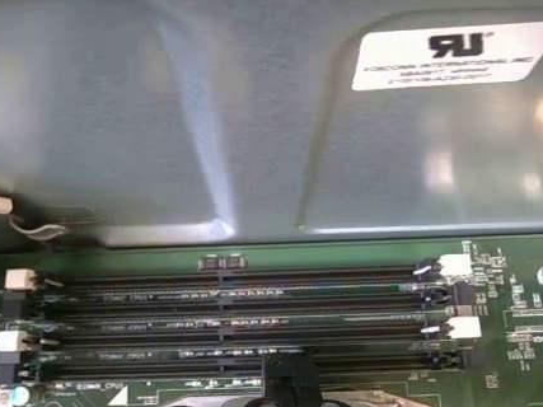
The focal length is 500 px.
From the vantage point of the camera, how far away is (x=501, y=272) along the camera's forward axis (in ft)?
0.604

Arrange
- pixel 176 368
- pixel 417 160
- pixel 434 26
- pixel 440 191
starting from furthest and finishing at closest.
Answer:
pixel 176 368 > pixel 440 191 > pixel 417 160 > pixel 434 26

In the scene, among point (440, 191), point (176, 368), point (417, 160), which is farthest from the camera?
point (176, 368)

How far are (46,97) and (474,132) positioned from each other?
3.49 inches

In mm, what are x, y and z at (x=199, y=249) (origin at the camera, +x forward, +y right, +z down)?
(184, -27, 17)

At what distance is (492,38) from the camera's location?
79 millimetres

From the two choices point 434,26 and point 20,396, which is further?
point 20,396

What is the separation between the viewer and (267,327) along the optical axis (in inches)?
6.91

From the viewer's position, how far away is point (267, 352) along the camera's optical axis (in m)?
0.172

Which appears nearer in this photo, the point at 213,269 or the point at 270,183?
the point at 270,183

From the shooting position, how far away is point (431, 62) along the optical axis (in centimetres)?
8.4

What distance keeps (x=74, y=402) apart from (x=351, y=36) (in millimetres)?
153

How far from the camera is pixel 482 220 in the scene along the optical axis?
0.577 ft

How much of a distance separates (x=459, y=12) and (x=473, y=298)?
0.115 m

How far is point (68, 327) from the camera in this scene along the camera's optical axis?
0.172 metres

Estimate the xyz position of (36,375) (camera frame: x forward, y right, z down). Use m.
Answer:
(0.160, -0.078, 0.057)

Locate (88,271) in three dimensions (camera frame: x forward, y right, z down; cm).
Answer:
(18.1, -6.7, 2.5)

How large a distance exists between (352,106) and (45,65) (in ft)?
0.182

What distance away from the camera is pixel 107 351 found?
17.2 centimetres

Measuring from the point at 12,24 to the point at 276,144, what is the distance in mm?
56

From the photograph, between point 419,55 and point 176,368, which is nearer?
point 419,55

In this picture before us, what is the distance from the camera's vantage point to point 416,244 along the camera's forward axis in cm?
18.4
